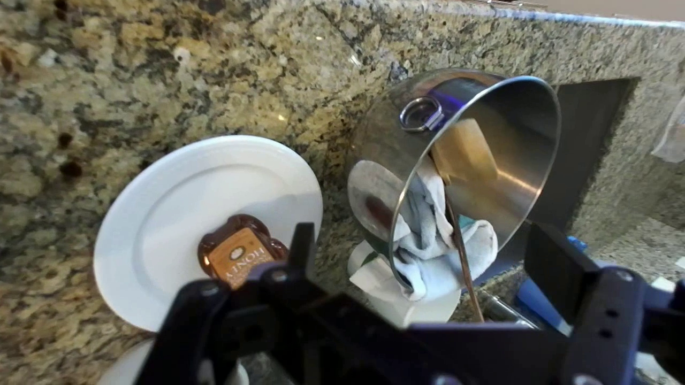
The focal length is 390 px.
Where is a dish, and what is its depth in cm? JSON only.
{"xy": [236, 174], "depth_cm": 32.0}
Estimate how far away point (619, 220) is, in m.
1.19
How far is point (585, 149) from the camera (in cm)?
83.0
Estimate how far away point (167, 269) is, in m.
0.32
